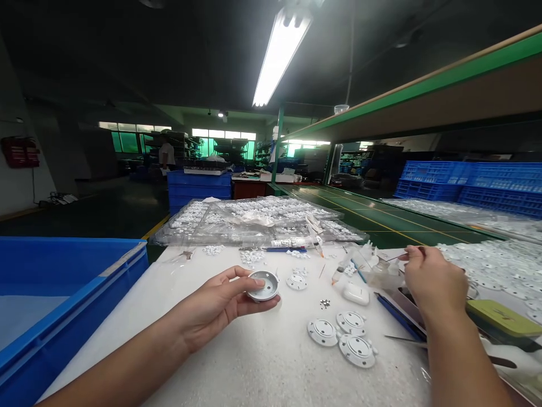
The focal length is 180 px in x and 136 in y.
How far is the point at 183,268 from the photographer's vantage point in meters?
0.377

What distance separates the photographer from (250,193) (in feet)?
6.603

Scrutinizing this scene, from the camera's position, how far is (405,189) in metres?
1.819

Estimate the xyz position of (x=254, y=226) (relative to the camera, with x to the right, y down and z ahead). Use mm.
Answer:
(-57, 98, 577)

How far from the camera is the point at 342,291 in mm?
372

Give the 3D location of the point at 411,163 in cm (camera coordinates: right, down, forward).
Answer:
(134.1, -50.9, 182.1)

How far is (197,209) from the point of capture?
0.763 m

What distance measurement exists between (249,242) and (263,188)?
1.643 metres

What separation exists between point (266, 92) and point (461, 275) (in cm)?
164.7

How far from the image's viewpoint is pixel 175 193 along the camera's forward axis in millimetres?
1939

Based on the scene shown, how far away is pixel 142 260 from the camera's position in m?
0.404

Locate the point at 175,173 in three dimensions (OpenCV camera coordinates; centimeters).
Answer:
(-96.5, -40.4, 169.1)

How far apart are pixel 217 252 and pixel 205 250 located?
3.2cm

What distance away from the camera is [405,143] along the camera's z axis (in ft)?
28.012

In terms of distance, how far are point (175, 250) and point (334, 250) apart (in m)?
0.460

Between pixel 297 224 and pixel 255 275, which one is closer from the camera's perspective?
pixel 255 275

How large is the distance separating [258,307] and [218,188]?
1.848 meters

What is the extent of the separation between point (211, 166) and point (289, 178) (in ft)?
2.943

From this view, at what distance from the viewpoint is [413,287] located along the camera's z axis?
274 mm
